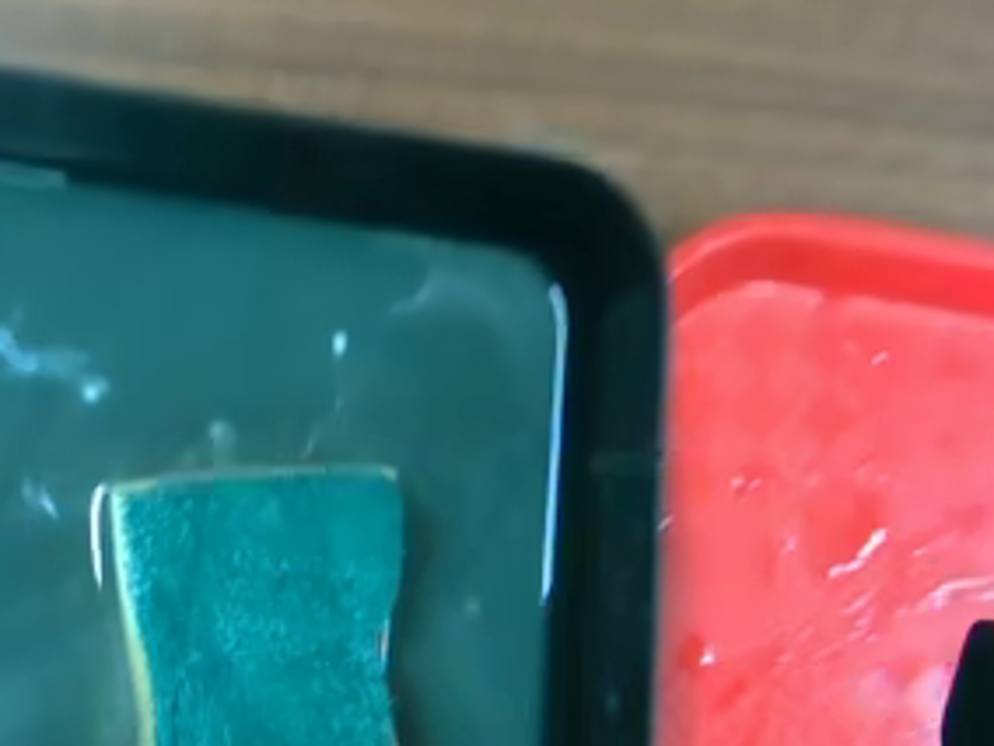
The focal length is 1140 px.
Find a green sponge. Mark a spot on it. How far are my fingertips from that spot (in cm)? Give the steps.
Where the fingertips would meet: at (371, 689), depth ≈ 9.5 cm
Green sponge: at (260, 670), depth ≈ 20.4 cm
Ahead = object depth - fingertip depth = 20.4 - 9.5 = 10.9 cm
Right of the fingertips ≈ -2.1 cm
Down from the fingertips ≈ 3.5 cm
Straight-line distance = √(ahead² + right² + down²) = √(10.9² + (-2.1)² + 3.5²) = 11.6 cm
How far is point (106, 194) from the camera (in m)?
0.248
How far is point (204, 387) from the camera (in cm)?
24.3
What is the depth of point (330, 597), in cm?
21.0
